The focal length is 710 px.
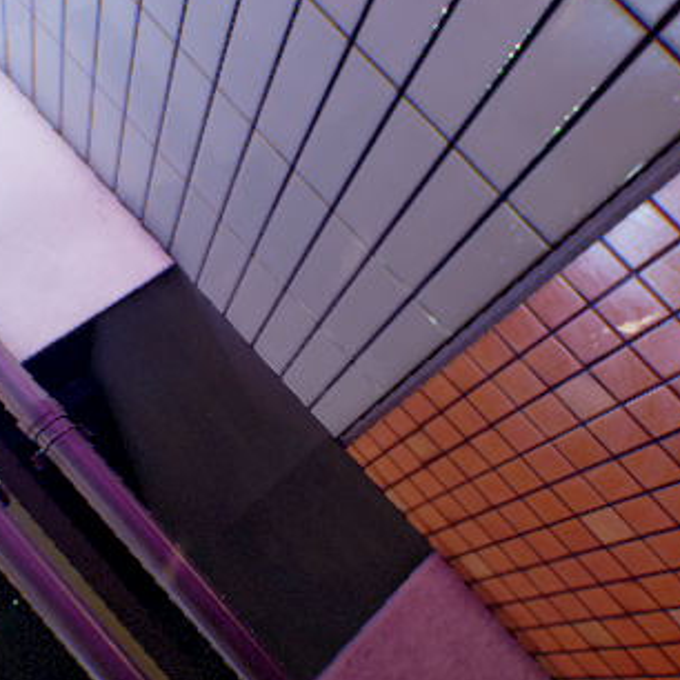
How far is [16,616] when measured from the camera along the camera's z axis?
30.2 feet

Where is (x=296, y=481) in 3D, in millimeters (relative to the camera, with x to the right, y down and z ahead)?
(-346, 1084, 5278)

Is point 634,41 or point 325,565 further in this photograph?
point 325,565

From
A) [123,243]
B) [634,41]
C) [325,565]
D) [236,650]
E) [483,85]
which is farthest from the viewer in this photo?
[325,565]

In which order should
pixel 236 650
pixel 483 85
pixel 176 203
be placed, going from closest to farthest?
pixel 483 85, pixel 236 650, pixel 176 203

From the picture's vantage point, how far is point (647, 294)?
2662 mm

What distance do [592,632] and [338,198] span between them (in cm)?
266

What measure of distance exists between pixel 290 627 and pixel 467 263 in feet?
18.1

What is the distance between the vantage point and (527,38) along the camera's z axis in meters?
2.48

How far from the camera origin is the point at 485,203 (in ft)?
9.52

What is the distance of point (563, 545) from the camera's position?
12.0ft

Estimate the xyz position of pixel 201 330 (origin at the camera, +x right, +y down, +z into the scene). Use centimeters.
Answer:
(-100, -5, 499)

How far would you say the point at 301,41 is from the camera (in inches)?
121

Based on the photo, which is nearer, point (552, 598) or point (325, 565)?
point (552, 598)

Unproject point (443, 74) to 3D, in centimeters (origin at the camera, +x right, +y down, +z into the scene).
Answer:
(34, -92, 274)

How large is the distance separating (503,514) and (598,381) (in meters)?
1.16

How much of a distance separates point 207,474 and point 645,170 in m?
4.91

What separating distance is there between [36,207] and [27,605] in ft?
23.4

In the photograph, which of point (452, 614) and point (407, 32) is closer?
point (407, 32)

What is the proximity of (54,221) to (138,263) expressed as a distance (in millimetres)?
598

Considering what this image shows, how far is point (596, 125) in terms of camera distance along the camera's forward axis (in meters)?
2.48

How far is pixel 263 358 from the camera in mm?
4642

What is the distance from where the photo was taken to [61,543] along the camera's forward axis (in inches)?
239
